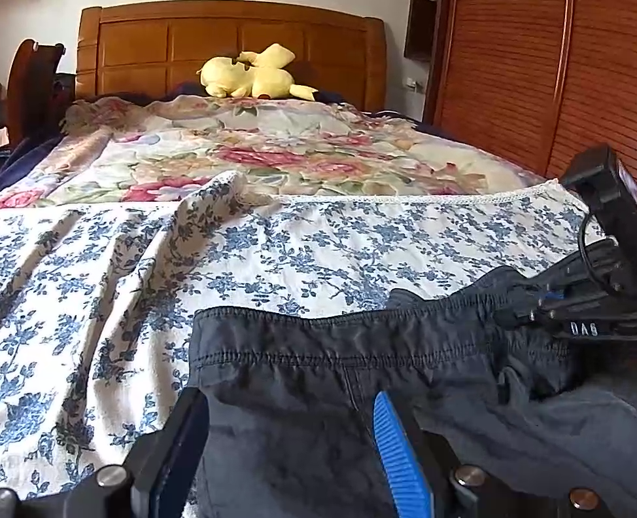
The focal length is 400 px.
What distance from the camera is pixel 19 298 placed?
1.098 feet

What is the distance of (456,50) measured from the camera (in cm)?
149.2

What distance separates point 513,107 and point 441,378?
130.6 cm

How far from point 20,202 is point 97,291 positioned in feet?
1.45

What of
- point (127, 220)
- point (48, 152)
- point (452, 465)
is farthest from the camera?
point (48, 152)

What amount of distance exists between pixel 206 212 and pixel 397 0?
1.91m

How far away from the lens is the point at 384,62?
1.87 metres

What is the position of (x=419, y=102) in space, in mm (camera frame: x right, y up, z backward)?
(572, 884, -2097)

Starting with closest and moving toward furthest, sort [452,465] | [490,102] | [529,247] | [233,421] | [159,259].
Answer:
[452,465] < [233,421] < [159,259] < [529,247] < [490,102]

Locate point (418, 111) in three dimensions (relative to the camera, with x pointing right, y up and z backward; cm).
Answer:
(56.8, 83.2, -211.2)

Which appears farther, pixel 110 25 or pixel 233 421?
pixel 110 25

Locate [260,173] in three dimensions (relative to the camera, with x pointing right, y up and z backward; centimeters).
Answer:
(-11.7, 17.7, -80.9)

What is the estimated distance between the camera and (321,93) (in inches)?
62.16

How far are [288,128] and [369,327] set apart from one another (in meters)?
1.19

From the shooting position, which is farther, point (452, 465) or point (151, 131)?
point (151, 131)

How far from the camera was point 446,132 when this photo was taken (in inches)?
60.56

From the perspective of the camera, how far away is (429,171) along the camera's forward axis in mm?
987

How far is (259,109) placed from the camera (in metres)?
1.42

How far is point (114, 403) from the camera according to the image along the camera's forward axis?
24.9 cm

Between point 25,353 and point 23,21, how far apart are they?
1895mm

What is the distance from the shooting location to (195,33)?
151.6 cm

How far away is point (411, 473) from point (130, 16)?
1.93 m

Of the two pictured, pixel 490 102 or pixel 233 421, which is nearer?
pixel 233 421
